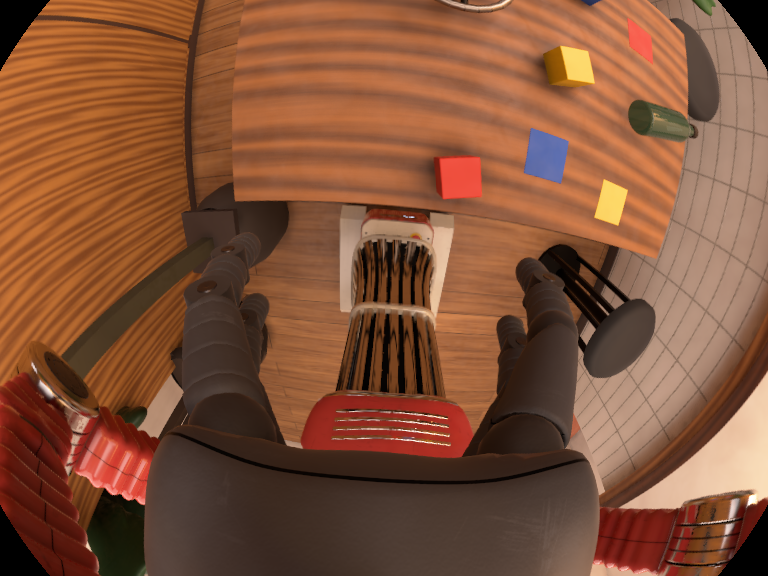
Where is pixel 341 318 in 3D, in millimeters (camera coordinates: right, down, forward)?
(-243, 174, 1499)

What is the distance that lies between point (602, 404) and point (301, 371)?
1.99m

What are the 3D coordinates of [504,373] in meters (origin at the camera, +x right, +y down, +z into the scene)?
(0.054, 0.038, 0.106)

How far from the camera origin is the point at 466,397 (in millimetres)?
1847

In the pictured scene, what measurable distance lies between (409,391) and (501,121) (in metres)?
0.51

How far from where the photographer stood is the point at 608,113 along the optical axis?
266 millimetres

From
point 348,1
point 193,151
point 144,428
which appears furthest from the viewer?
point 144,428

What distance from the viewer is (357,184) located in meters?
0.37

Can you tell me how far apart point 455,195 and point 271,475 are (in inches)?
13.56

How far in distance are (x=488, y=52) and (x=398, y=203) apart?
10.98 inches

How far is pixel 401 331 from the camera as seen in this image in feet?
2.31

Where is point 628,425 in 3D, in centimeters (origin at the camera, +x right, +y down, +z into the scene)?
(127.7, 71.8, 83.0)

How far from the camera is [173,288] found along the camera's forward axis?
1.05 meters

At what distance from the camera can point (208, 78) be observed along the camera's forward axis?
0.82 meters

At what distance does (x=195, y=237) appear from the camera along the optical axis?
830mm

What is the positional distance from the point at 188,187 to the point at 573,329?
156.7cm

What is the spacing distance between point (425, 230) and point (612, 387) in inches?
54.16

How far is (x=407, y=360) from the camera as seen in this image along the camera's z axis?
58.3 centimetres

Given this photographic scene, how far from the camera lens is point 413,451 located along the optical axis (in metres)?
0.37

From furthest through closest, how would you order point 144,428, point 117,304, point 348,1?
point 144,428, point 117,304, point 348,1

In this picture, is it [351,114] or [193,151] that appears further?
[193,151]

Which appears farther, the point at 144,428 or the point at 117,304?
the point at 144,428
